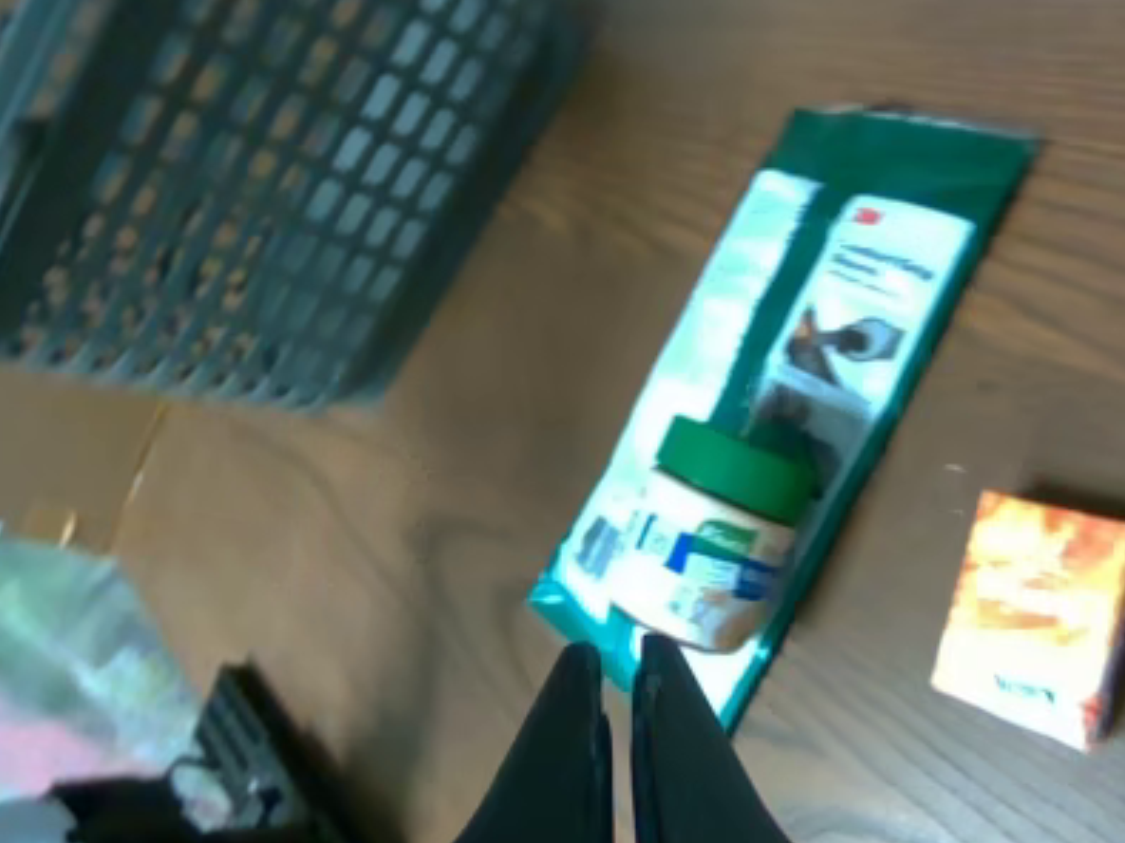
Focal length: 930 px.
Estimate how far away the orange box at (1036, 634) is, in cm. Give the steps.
Physical size ~ 7.6 cm
Opposite edges: (1014, 725), (1069, 507)
Size in pixels = sqrt((1069 - 1014)**2 + (725 - 507)**2) = 225 px
Distance from the camera = focal length * physical size / size in pixels = 930 * 7.6 / 225 = 31.4 cm
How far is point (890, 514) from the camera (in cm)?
38.6
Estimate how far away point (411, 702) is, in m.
0.564
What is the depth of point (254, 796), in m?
0.593
